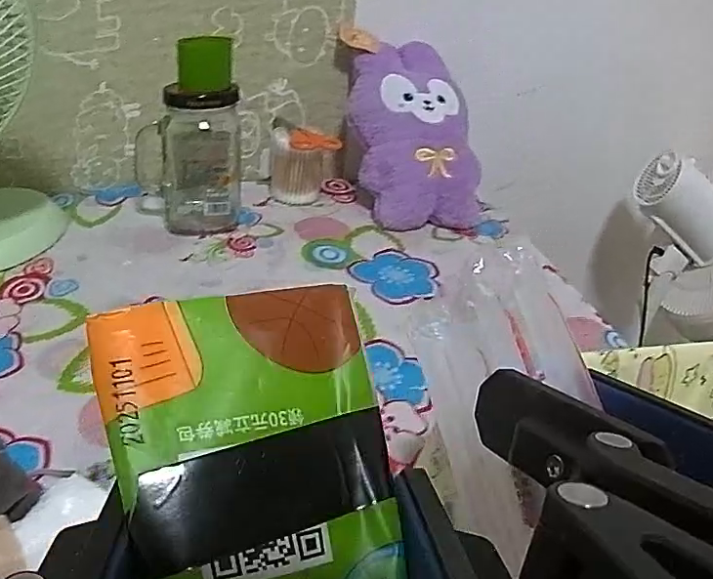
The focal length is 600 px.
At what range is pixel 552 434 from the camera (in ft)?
0.344

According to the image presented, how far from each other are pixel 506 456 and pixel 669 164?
0.750m

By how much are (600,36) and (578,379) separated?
76.2cm

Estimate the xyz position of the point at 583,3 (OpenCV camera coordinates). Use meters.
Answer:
(0.314, -0.380, 0.702)

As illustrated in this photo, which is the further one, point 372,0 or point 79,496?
point 372,0

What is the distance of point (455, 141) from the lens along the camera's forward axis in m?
0.620

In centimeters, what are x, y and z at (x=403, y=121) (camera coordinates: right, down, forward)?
(5.2, -17.3, 60.5)

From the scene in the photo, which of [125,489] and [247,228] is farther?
[247,228]

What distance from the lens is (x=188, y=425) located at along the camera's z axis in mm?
94

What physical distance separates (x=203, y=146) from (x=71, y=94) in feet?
0.664

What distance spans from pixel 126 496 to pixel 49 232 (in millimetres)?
516

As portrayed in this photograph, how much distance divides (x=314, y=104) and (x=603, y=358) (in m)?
0.492

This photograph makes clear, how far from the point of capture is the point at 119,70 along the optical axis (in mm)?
589

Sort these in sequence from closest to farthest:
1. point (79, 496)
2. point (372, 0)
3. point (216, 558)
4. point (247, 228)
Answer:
point (216, 558)
point (79, 496)
point (247, 228)
point (372, 0)

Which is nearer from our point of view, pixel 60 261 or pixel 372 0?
pixel 60 261

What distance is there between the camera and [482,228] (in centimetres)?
64.6

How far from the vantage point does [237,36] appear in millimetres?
612

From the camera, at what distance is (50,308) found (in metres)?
0.440

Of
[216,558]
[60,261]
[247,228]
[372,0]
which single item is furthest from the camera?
[372,0]

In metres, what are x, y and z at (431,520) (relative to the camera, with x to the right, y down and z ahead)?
(0.013, 0.038, 0.094)

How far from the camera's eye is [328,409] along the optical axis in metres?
0.104

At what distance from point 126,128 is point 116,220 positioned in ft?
0.395

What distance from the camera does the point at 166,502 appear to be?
88mm
